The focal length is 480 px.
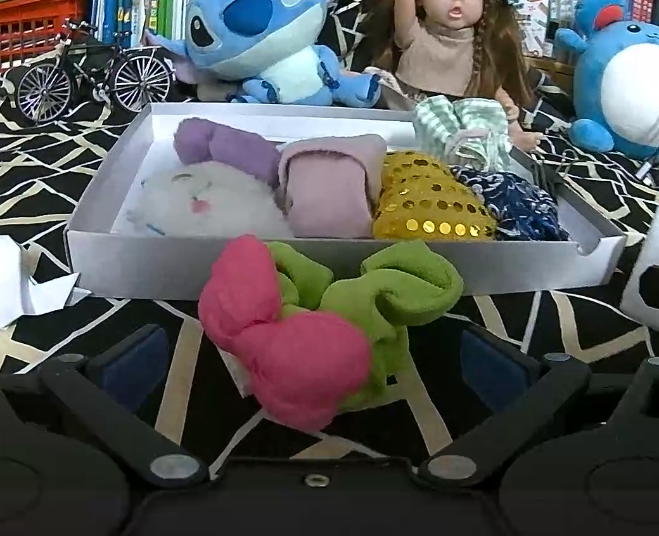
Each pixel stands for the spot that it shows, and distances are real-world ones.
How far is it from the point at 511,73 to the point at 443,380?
1.360 ft

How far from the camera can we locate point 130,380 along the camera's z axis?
10.6 cm

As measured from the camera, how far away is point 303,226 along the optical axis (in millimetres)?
251

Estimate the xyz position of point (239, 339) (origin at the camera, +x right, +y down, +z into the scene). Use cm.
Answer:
(-2.8, 2.3, 14.7)

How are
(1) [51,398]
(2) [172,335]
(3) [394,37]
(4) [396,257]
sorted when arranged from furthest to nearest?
1. (3) [394,37]
2. (2) [172,335]
3. (4) [396,257]
4. (1) [51,398]

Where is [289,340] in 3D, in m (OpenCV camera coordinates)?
(-0.011, 0.021, 0.138)

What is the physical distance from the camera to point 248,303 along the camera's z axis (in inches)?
5.78

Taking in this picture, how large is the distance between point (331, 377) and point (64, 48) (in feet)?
1.533

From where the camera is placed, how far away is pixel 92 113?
0.453m

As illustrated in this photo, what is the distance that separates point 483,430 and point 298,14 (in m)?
0.433

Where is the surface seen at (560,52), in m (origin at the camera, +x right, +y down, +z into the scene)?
(0.336, -0.299, 0.569)

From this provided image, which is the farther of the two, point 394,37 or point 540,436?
point 394,37

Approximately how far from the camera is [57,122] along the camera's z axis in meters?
0.423

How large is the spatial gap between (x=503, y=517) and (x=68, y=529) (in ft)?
0.170

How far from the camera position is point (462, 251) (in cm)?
22.2

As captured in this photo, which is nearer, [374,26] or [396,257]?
[396,257]

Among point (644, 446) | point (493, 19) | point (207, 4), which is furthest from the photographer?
point (493, 19)

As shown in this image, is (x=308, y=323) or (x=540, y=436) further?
(x=308, y=323)

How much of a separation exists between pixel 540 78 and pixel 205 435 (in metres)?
0.616

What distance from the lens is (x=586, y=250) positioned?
0.243 m

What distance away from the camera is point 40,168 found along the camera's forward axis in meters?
0.318

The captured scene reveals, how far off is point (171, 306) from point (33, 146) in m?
0.275

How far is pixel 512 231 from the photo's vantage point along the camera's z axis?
9.62 inches
